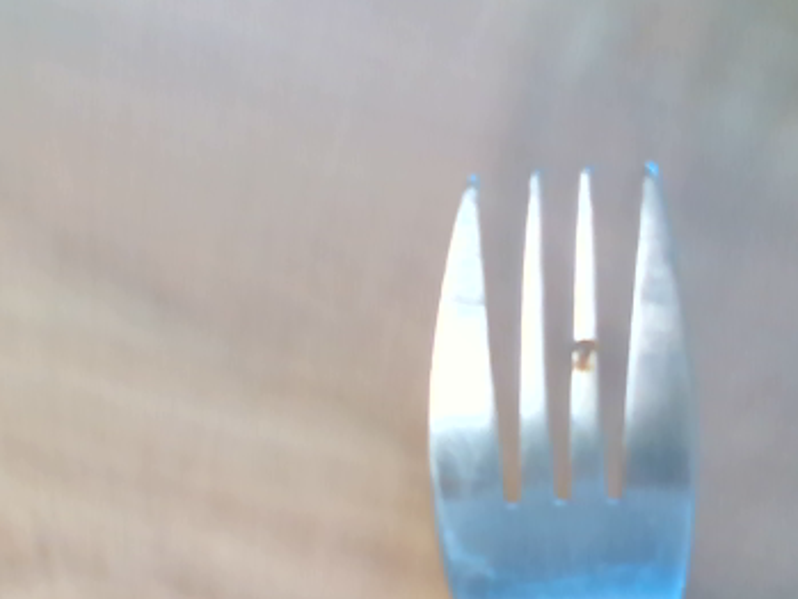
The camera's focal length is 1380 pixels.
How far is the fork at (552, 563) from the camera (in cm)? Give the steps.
True size ≈ 2.8 cm
Opposite edges: (444, 563), (687, 563)
Apparent size = 687 - 444 = 243 px
Depth = focal length × true size / apparent size = 1380 × 2.8 / 243 = 15.9 cm
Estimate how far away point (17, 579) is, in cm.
17.5
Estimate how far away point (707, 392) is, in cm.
16.6
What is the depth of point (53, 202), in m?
0.17
